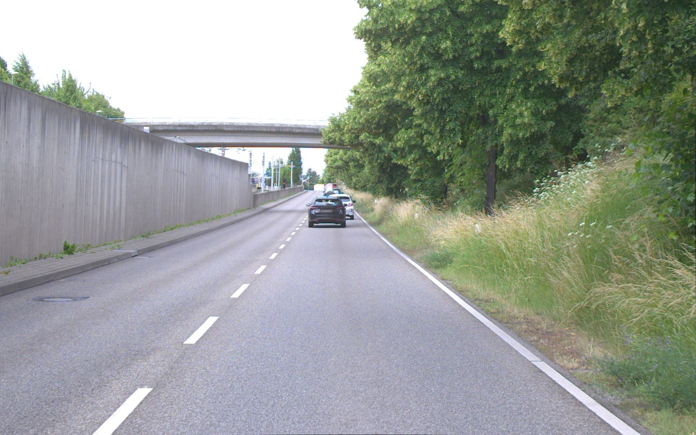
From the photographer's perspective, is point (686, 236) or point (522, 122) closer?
point (686, 236)

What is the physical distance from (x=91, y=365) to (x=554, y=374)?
418cm

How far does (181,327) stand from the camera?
14.7m

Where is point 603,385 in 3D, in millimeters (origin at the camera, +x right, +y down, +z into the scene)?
(2153, 1426, 10374)

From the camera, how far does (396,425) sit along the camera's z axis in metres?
8.36

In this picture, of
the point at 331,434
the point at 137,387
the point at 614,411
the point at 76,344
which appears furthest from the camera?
the point at 76,344

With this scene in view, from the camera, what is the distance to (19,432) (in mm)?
8102

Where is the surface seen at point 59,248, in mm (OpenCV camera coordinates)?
(-6059, 747, 26304)

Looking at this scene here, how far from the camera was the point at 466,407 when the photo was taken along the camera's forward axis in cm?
926

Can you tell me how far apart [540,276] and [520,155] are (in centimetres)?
1274

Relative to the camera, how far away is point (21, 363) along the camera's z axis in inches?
447

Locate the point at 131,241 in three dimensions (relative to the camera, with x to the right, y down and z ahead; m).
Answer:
(-5.94, 0.79, 34.39)

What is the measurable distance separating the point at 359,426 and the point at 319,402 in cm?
93

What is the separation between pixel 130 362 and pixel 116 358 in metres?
0.32

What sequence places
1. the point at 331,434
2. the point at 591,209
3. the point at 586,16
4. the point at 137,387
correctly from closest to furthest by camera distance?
1. the point at 331,434
2. the point at 137,387
3. the point at 586,16
4. the point at 591,209

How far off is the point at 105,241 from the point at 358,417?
2343 centimetres

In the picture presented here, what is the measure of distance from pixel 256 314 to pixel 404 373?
5.66 meters

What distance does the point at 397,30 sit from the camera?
31840 mm

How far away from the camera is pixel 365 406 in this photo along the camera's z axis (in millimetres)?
9209

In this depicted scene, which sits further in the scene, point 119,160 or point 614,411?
point 119,160

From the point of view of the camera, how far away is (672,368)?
8.35 meters

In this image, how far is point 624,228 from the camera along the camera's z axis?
16081mm
